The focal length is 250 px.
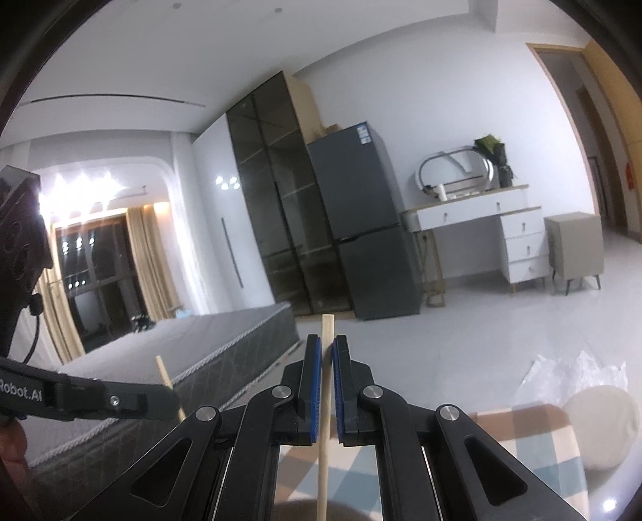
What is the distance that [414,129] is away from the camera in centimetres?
170.6

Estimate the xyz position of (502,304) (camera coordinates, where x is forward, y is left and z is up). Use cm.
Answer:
(131.1, -113.8, -17.4)

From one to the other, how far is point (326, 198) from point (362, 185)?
28.4 centimetres

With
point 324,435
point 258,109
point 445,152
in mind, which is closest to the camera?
point 324,435

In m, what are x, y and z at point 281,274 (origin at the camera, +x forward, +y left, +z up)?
(2.204, 0.412, 0.030)

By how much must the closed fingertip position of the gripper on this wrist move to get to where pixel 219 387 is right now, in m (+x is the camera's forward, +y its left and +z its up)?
(0.581, 0.362, -0.329)

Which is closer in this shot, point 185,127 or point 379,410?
point 379,410

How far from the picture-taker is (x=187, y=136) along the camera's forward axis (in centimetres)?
225.5

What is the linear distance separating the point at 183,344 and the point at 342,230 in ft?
4.093

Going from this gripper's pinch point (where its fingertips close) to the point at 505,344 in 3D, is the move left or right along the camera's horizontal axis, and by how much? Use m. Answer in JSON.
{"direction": "right", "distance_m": 0.868}

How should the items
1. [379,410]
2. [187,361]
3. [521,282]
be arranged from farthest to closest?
[521,282], [187,361], [379,410]

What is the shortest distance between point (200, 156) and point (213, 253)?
114.1cm

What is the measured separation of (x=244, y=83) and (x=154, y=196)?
2.410 m

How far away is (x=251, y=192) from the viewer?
6.891 ft

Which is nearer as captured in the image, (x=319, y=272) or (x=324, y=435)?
(x=324, y=435)

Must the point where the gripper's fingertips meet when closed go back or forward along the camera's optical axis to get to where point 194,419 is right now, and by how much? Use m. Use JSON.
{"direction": "back", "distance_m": 0.068}

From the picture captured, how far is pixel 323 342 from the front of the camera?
122 millimetres

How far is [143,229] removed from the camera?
325.6 cm

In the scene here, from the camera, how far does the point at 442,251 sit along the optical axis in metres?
1.956

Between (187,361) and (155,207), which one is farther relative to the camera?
(155,207)

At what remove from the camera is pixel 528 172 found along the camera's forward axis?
4.407 feet

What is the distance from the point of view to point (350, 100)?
185.1 centimetres

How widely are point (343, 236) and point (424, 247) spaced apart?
0.735 metres

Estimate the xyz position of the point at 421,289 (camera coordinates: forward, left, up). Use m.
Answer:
(1.799, -0.715, -0.092)

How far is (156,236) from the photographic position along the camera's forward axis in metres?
3.447

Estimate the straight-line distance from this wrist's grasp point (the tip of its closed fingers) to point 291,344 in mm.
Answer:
1011

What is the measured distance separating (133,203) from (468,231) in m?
4.478
